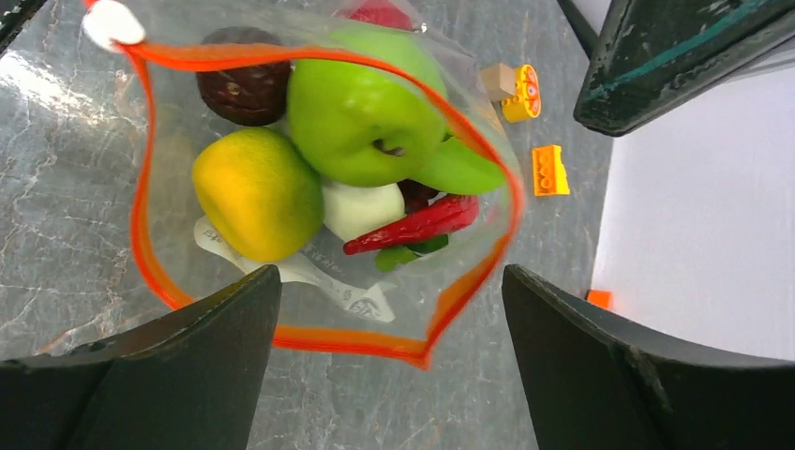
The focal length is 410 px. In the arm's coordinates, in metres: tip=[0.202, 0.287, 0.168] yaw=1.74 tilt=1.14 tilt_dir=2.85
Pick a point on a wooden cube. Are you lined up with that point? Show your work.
Wooden cube: at (498, 75)
Spot straight below the gripper: (225, 263)
Offset right in the image: about 0.282 m
Offset up in the image: about 0.203 m
Image right, in the arm's axes = (cos(yaw), sin(yaw)) = (cos(1.74), sin(1.74)) = (-0.168, 0.986)
Image up, in the arm's axes = (-sin(yaw), cos(yaw)) = (-0.986, -0.168)
Move = offset right * image right + offset up * image up = 0.282 * (-0.168, 0.986) + 0.203 * (-0.986, -0.168) = (-0.248, 0.244) m
Goal = tip + move = (0.202, 0.287) + (-0.248, 0.244) = (-0.046, 0.531) m
Distance to move = sqrt((-0.248)^2 + 0.244^2) = 0.348 m
Lined up (within 0.02 m)? 0.348 >= 0.02, so no
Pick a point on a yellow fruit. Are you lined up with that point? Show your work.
Yellow fruit: at (255, 182)
Spot straight below the gripper: (225, 263)
Offset right in the image: about -0.019 m, ignoring height (the point only appears right of the landing spot because of the viewpoint)
Offset up in the image: about 0.041 m
Image right, in the arm's axes = (cos(yaw), sin(yaw)) = (cos(1.74), sin(1.74)) = (-0.168, 0.986)
Image up, in the arm's axes = (-sin(yaw), cos(yaw)) = (-0.986, -0.168)
Move = offset right * image right + offset up * image up = -0.019 * (-0.168, 0.986) + 0.041 * (-0.986, -0.168) = (-0.037, -0.026) m
Goal = tip + move = (0.202, 0.287) + (-0.037, -0.026) = (0.165, 0.261) m
Distance to move = sqrt((-0.037)^2 + (-0.026)^2) = 0.045 m
Lined up (within 0.02 m)? 0.045 >= 0.02, so no
